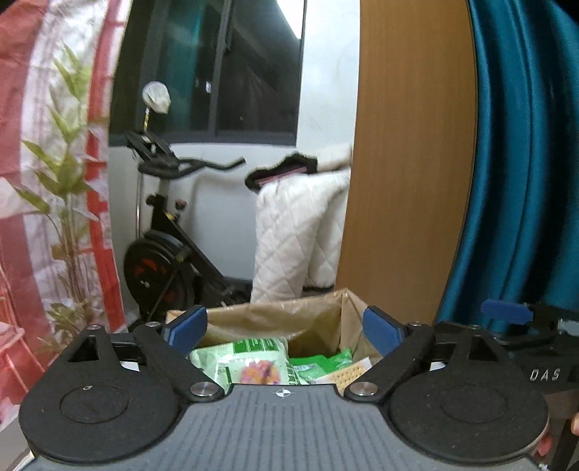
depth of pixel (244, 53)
1.277 meters
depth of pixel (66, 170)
0.676 meters
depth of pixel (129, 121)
1.393 meters
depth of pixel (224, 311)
0.404 meters
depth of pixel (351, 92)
1.082 meters
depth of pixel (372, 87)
0.553 meters
